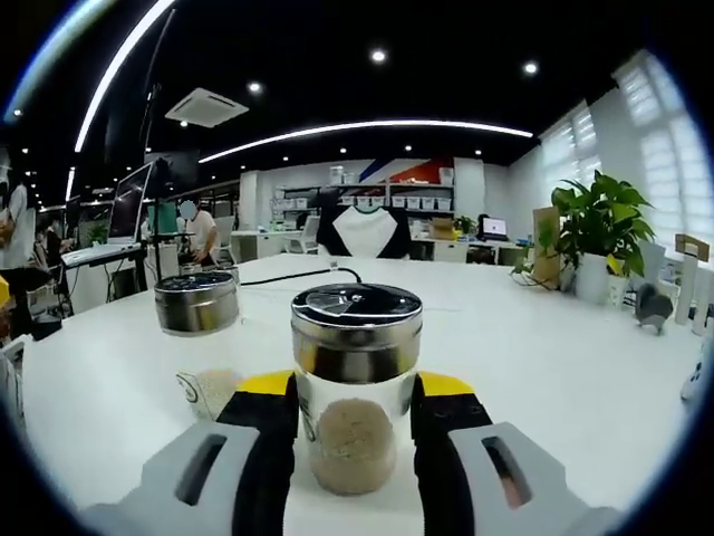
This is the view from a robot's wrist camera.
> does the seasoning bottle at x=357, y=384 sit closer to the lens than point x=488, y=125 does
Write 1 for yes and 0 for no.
1
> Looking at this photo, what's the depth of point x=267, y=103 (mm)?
2855
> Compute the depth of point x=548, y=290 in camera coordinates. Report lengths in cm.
50.7
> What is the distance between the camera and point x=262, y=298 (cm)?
45.6
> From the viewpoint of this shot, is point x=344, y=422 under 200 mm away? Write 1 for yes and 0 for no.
1
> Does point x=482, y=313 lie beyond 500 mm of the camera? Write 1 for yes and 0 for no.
0
